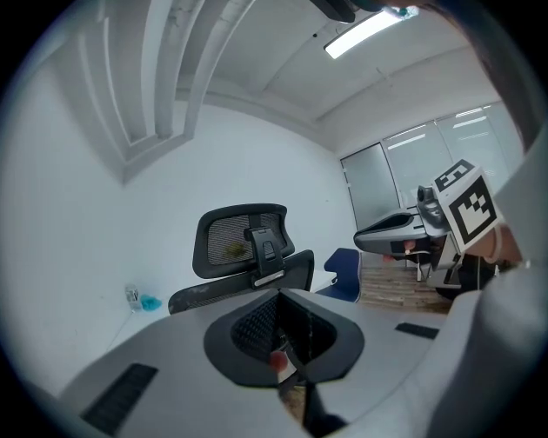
So how far away from us is the point at (x=167, y=181) in this picture (centimeters)?

71 cm

Which of the point at (x=393, y=205) and the point at (x=238, y=195) is the camera farther from?

the point at (x=393, y=205)

Work out how far the point at (x=238, y=195) is from the point at (x=174, y=135). (in centimeters)

67 cm

Find the distance between the point at (x=370, y=181) and the camera. (in centimeters)

204 cm

Is it the case that the point at (x=297, y=144) lies farther from the camera than the point at (x=276, y=155)? Yes or no?

yes

What distance separates the point at (x=174, y=135) from the camera (centimeters)?

70 cm

dist the point at (x=370, y=181) to the point at (x=167, y=181) (centimeters)?

285 cm

If you stretched a string from the point at (x=276, y=155) straight to the point at (x=393, y=205), how long would it be (centimeters)?

217 cm

